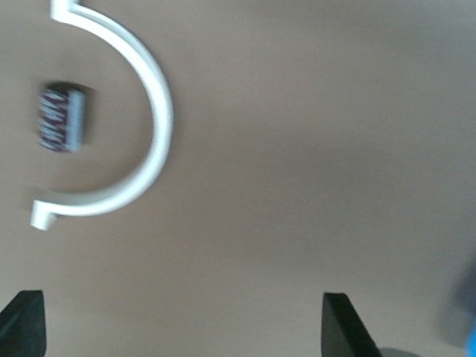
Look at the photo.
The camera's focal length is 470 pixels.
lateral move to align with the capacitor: 97 mm to the left.
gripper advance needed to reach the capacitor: 178 mm.
